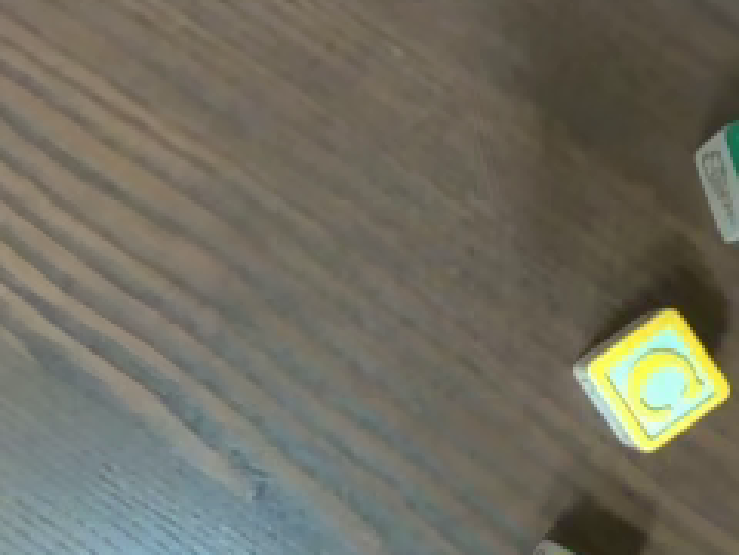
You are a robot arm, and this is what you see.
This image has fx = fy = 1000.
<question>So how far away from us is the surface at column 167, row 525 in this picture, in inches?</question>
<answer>Around 11.7 in.</answer>
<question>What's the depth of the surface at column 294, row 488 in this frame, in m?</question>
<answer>Approximately 0.295 m.</answer>
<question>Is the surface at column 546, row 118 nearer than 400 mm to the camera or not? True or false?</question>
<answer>true</answer>
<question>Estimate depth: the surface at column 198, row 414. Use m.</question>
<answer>Its depth is about 0.299 m.</answer>
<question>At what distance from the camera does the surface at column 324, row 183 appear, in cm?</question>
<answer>Depth: 30.3 cm.</answer>
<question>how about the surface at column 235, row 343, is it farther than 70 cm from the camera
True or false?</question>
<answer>false</answer>
